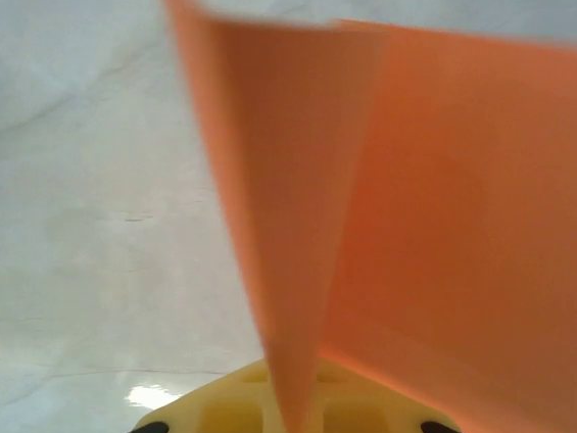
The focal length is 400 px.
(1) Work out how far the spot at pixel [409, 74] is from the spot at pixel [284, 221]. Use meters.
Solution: I'd say 0.09 m.
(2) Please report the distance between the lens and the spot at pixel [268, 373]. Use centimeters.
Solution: The depth is 8 cm.
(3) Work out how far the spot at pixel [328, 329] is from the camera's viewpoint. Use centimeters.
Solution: Its depth is about 20 cm.
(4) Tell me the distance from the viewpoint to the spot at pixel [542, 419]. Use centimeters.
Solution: 18 cm from the camera.
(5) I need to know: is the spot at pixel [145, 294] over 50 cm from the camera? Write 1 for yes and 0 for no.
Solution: 0
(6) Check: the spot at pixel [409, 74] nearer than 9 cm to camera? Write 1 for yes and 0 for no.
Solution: 0
